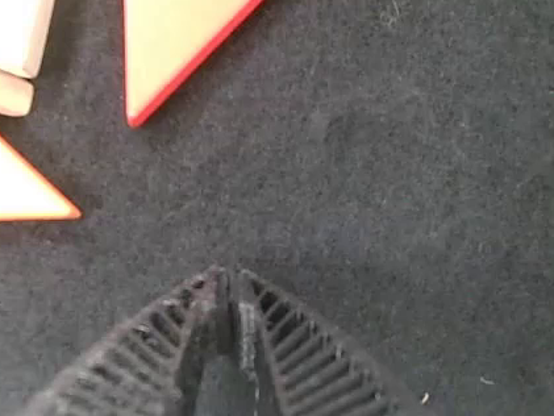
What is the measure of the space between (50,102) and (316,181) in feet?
0.21

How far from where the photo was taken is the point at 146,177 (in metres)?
0.14

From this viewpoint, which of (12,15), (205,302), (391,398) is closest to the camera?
(391,398)

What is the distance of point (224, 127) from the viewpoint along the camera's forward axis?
0.14 m

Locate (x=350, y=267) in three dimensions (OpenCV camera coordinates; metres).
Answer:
(0.017, 0.014, 0.138)

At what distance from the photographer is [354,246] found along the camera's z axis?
0.455ft

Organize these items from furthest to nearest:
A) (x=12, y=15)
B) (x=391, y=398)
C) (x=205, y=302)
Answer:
1. (x=12, y=15)
2. (x=205, y=302)
3. (x=391, y=398)

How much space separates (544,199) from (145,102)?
0.09 m

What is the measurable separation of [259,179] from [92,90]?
4.4 centimetres

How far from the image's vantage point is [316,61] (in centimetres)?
14.1

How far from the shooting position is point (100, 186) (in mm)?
138

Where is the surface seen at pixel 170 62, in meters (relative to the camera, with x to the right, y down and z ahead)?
(-0.023, -0.032, 0.131)

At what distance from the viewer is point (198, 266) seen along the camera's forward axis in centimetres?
13.7

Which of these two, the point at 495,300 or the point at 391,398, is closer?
the point at 391,398

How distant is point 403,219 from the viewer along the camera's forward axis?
139 mm

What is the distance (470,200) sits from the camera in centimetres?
14.0

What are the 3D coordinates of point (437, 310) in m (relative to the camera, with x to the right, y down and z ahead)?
(0.037, 0.023, 0.138)

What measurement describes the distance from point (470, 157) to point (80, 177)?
9.1 cm

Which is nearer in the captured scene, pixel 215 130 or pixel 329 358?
pixel 329 358

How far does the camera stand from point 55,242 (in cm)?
13.8

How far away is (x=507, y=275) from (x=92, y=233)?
0.316 ft

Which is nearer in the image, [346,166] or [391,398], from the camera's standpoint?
[391,398]
